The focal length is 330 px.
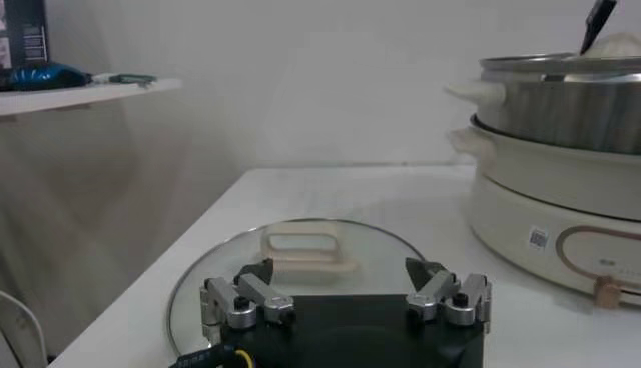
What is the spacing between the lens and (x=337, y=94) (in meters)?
0.69

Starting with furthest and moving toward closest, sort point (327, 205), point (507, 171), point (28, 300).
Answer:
point (28, 300) → point (327, 205) → point (507, 171)

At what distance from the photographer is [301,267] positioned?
35.1cm

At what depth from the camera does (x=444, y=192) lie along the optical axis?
57.8 cm

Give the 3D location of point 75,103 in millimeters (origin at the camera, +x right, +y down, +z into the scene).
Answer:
(-306, -103, 401)

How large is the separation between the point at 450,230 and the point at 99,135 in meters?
0.82

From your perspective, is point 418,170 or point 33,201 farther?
point 33,201

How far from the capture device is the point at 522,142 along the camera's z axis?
312mm

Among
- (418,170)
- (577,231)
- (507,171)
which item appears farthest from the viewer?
(418,170)

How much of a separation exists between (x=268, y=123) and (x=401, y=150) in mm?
298

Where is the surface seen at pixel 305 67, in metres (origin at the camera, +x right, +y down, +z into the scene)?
(-0.037, -0.249, 0.683)

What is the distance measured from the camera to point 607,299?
29.2cm

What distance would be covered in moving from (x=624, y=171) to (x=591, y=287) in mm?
114

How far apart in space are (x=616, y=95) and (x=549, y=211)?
0.371 feet

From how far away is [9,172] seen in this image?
864mm

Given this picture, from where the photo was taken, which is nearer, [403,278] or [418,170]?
[403,278]

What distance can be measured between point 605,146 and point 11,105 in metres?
0.55

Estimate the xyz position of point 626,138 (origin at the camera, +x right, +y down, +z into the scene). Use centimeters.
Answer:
(23.4, -3.8, 25.2)

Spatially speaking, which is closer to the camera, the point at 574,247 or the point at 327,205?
the point at 574,247

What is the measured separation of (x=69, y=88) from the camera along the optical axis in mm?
474

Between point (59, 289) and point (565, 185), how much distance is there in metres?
1.28

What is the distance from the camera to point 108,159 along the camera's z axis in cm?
81.7

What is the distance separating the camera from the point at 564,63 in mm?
269
